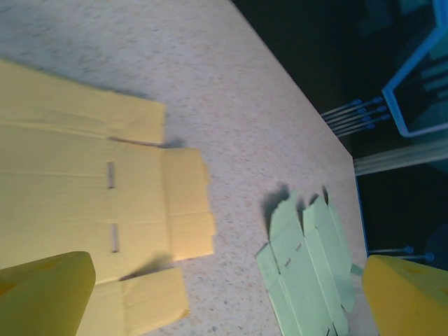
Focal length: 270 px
A scanner reads this picture one horizontal line at a time, beginning with the bottom line. Which of the green blank seen at (308, 262) or the yellow blank seen at (84, 182) does it reach first?
1: the green blank
2: the yellow blank
Answer: 1
Pushing the yellow blank seen at (84, 182) away from the green blank seen at (308, 262): left or right, camera view?
1: right
2: left
Answer: 2
If a robot sorting these two by position mixed up its rule and ordered them left-to-right instead of right-to-left, which comes first, the yellow blank seen at (84, 182) or the green blank seen at (308, 262)?
1: the green blank
2: the yellow blank
Answer: 2
